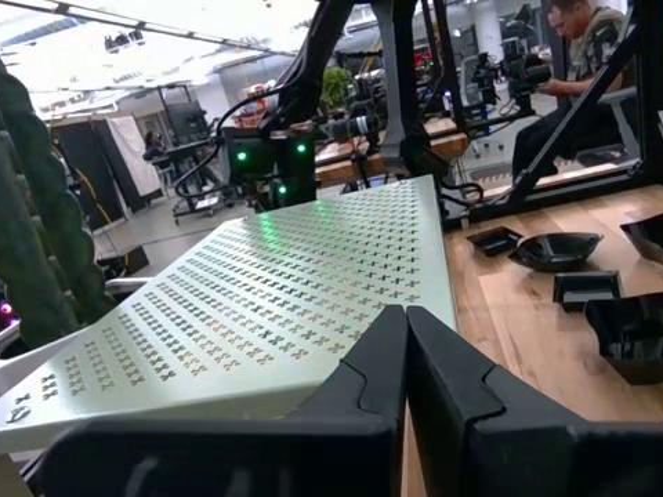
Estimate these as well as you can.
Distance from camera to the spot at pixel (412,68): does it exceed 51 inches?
no

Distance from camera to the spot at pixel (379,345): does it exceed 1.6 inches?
yes

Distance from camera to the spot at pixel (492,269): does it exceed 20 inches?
yes

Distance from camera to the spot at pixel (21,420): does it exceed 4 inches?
yes

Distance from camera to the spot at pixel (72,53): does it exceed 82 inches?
yes

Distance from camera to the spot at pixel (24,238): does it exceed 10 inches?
yes

